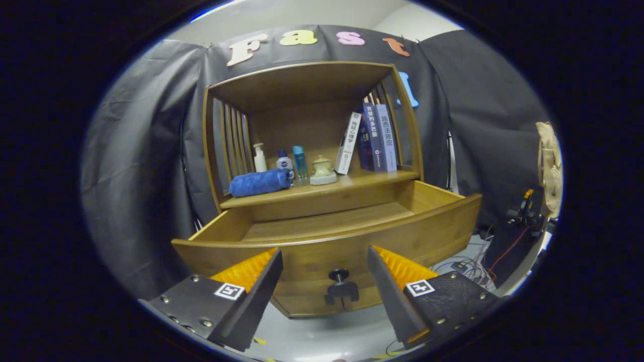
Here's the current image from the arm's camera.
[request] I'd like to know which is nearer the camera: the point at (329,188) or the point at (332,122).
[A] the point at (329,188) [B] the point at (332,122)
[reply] A
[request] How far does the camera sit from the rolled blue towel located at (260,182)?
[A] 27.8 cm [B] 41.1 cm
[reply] B
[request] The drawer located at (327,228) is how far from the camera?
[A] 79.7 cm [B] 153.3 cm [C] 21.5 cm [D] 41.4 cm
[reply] D
